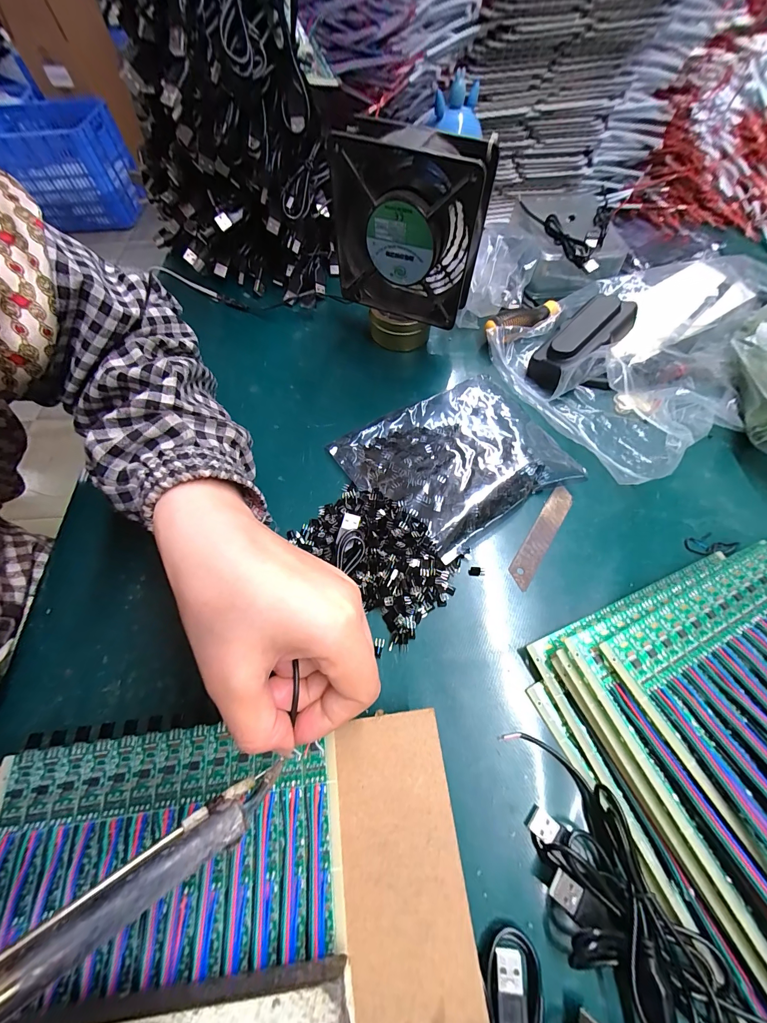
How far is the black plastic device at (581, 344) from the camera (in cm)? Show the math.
Edge pixels: (536, 385), (633, 301)
True span ≈ 12.0 cm
Span in pixels = √((633 − 536)² + (385 − 301)²) = 128 px
Focal length ≈ 350 px
Depth = focal length × true span ÷ span in pixels = 350 × 12.0 ÷ 128 = 32.8 cm
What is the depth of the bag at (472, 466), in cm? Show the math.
Edge pixels: (354, 486), (508, 393)
True span ≈ 14.8 cm
Span in pixels = √((508 − 354)² + (486 − 393)²) = 180 px
Depth = focal length × true span ÷ span in pixels = 350 × 14.8 ÷ 180 = 28.8 cm
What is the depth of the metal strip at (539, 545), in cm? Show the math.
Edge pixels: (565, 488), (515, 583)
True span ≈ 8.4 cm
Span in pixels = √((565 − 515)² + (583 − 488)²) = 107 px
Depth = focal length × true span ÷ span in pixels = 350 × 8.4 ÷ 107 = 27.5 cm
